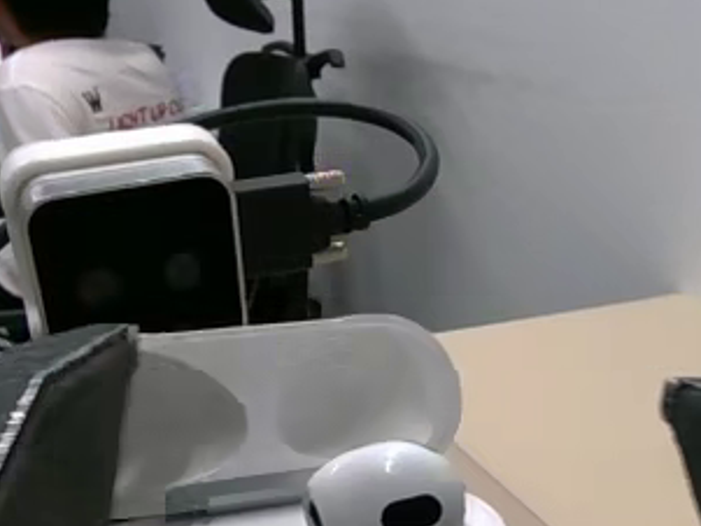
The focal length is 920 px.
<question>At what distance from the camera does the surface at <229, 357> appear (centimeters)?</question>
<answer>Somewhere near 15.3 cm.</answer>
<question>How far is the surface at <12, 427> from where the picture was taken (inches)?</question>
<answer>2.7 in.</answer>
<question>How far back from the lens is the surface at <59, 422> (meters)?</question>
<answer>0.073 m or so.</answer>
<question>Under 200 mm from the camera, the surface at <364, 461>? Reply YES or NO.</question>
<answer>YES</answer>
